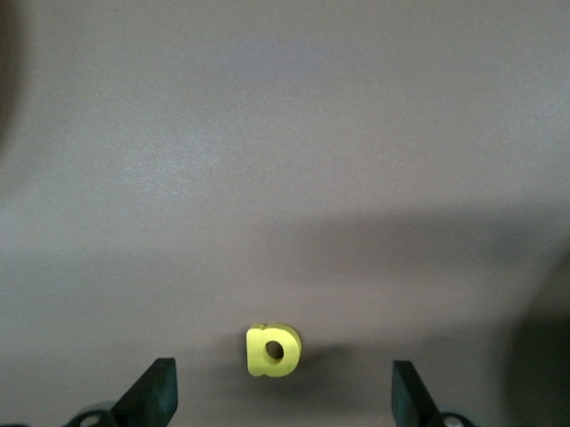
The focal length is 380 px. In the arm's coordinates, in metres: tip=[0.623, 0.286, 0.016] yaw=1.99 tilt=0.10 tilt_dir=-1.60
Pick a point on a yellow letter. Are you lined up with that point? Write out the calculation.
Yellow letter: pixel (262, 363)
Going straight down, the gripper lands at: (292, 356)
Gap right in the picture ≈ -0.015 m
Gap up in the picture ≈ -0.004 m
Picture right, in the arm's axes = (cos(yaw), sin(yaw)) = (cos(1.99), sin(1.99)) = (-0.407, 0.913)
Picture up, in the arm's axes = (-sin(yaw), cos(yaw)) = (-0.913, -0.407)
Move = gap right × picture right + gap up × picture up = -0.015 × (-0.407, 0.913) + (-0.004) × (-0.913, -0.407) = (0.010, -0.012) m
Goal = tip + move = (0.623, 0.286) + (0.010, -0.012) = (0.633, 0.274) m
Distance to move = √(0.010² + (-0.012)²) = 0.016 m
Lined up (within 0.02 m)? 0.016 < 0.02, so yes
